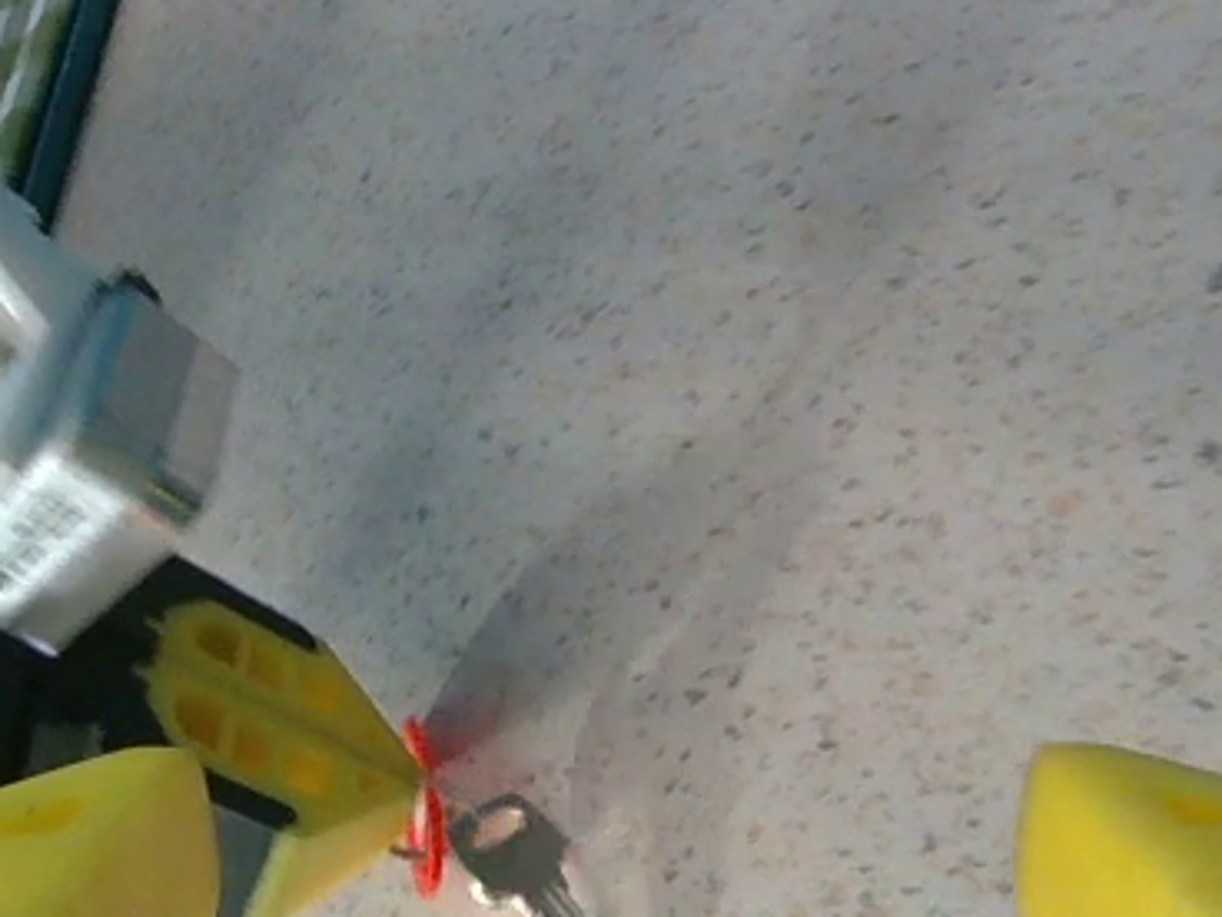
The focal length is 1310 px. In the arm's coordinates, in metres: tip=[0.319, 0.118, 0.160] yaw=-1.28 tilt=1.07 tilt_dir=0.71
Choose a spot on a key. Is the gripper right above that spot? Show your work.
Key: pixel (549, 888)
Going straight down, the gripper lands at: (1193, 902)
Error right in the picture ≈ -0.127 m
Error up in the picture ≈ 0.008 m
Picture right, in the arm's axes = (cos(yaw), sin(yaw)) = (cos(-1.28), sin(-1.28)) = (0.287, -0.958)
Picture up, in the arm's axes = (-sin(yaw), cos(yaw)) = (0.958, 0.287)
Move = error right * picture right + error up * picture up = -0.127 * (0.287, -0.958) + 0.008 * (0.958, 0.287) = (-0.029, 0.124) m
New position = tip + move = (0.319, 0.118) + (-0.029, 0.124) = (0.290, 0.242) m
Distance to move = sqrt((-0.029)^2 + 0.124^2) = 0.127 m
Lined up (within 0.02 m)? 0.127 >= 0.02, so no
